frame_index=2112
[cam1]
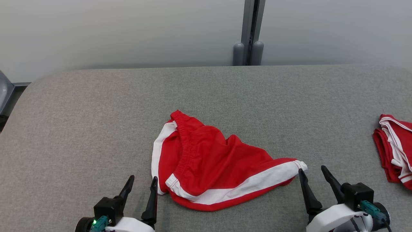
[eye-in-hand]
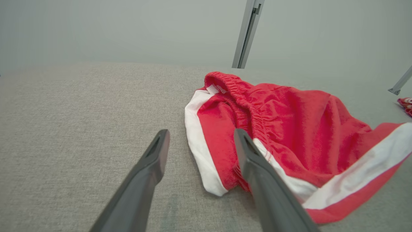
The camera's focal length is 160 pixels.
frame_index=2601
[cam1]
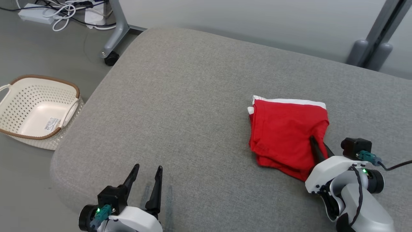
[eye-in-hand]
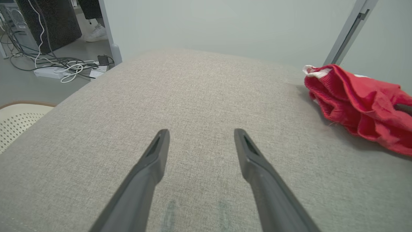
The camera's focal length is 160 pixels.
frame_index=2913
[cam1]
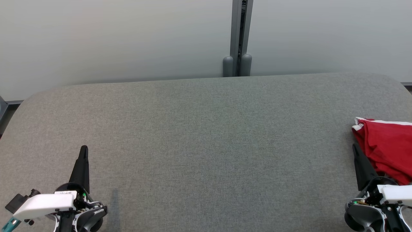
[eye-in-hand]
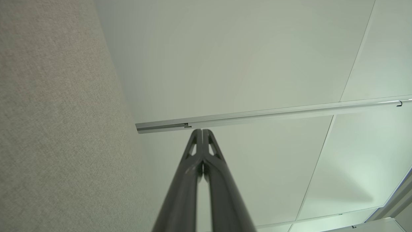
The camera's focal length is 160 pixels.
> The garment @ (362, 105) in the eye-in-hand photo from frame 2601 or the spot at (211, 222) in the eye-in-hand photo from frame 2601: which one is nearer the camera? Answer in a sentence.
Of the garment @ (362, 105) in the eye-in-hand photo from frame 2601 and the spot at (211, 222) in the eye-in-hand photo from frame 2601, the lower depth value goes to the spot at (211, 222) in the eye-in-hand photo from frame 2601.
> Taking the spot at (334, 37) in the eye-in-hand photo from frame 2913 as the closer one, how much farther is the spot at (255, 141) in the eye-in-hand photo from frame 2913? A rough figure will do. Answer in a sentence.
The camera's distance to the spot at (255, 141) in the eye-in-hand photo from frame 2913 is greater than its distance to the spot at (334, 37) in the eye-in-hand photo from frame 2913 by 0.16 m.
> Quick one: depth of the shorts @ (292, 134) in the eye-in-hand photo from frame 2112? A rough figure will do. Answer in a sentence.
The picture puts the shorts @ (292, 134) in the eye-in-hand photo from frame 2112 at a depth of 0.17 m.
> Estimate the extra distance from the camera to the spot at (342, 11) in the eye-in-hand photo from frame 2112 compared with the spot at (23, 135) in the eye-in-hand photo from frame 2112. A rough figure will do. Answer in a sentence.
From the viewpoint, the spot at (342, 11) in the eye-in-hand photo from frame 2112 is farther than the spot at (23, 135) in the eye-in-hand photo from frame 2112 by approximately 0.42 m.
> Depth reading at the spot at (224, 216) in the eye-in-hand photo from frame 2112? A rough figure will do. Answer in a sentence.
From where the picture was taken, the spot at (224, 216) in the eye-in-hand photo from frame 2112 is about 0.14 m away.
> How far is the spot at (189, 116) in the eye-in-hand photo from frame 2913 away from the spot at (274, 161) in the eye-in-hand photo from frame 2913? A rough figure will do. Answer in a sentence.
distance from the spot at (189, 116) in the eye-in-hand photo from frame 2913 to the spot at (274, 161) in the eye-in-hand photo from frame 2913 is roughly 0.37 m
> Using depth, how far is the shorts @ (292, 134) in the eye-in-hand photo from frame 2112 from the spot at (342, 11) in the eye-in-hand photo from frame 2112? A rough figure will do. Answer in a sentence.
The vector from the shorts @ (292, 134) in the eye-in-hand photo from frame 2112 to the spot at (342, 11) in the eye-in-hand photo from frame 2112 has a length of 0.75 m.
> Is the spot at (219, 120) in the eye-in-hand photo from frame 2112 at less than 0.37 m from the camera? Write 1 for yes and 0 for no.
1
